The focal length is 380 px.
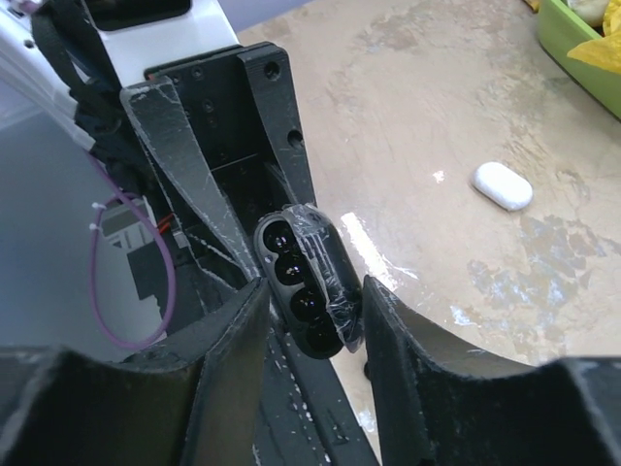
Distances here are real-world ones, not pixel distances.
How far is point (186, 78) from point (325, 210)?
0.303 metres

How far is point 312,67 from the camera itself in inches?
22.15

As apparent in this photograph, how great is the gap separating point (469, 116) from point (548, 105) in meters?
0.102

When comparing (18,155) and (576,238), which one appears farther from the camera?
(18,155)

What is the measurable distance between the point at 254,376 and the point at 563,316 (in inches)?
15.09

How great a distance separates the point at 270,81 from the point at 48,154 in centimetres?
53.0

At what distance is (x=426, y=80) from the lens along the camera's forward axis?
0.527 m

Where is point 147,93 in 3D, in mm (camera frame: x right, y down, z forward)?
(-70, -59, 155)

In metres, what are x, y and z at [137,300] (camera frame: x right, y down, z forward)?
(-0.209, 0.071, 0.438)

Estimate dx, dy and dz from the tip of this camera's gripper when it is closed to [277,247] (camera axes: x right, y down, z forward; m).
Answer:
(-0.016, -0.014, 0.016)

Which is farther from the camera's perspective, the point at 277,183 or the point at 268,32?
the point at 268,32

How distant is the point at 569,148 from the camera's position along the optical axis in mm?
457

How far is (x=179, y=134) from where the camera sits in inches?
6.42

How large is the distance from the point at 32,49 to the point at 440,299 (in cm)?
40.3

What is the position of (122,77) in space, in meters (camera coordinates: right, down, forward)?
(-0.086, -0.071, 0.167)

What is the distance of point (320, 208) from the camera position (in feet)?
1.522

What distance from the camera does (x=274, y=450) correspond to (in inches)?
14.11

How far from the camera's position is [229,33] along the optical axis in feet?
0.599

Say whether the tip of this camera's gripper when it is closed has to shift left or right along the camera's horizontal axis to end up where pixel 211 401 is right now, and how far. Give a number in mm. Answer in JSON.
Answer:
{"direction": "left", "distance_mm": 17}

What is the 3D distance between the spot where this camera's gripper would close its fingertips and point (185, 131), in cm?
8.6

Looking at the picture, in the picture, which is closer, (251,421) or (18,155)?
(251,421)

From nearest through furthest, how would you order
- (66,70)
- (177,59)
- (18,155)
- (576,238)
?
(177,59) → (66,70) → (576,238) → (18,155)

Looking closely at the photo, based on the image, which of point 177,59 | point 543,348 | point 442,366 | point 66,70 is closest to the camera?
point 442,366

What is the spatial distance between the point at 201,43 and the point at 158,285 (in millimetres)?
326

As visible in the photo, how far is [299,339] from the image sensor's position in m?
0.160

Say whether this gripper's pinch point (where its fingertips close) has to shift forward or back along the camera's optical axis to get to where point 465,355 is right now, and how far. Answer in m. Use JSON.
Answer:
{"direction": "back", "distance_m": 0.077}

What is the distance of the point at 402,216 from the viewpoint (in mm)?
446
